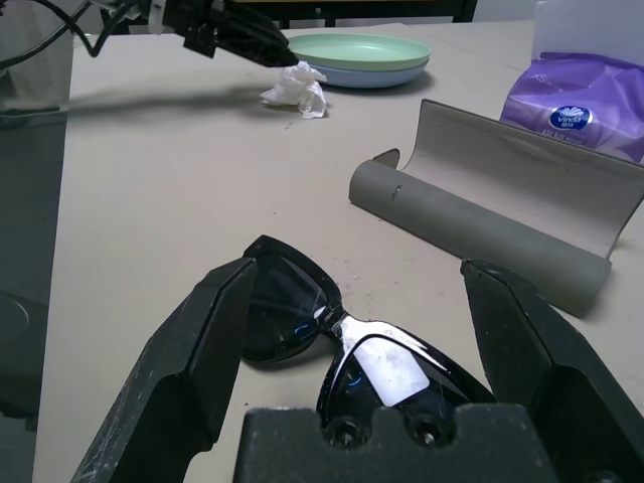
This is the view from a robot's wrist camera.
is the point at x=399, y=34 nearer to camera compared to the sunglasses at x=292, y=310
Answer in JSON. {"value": false}
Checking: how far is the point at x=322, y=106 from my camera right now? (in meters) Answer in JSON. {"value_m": 0.394}
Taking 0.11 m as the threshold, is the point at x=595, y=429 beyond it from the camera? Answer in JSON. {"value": false}
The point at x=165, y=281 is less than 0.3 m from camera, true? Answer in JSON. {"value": true}
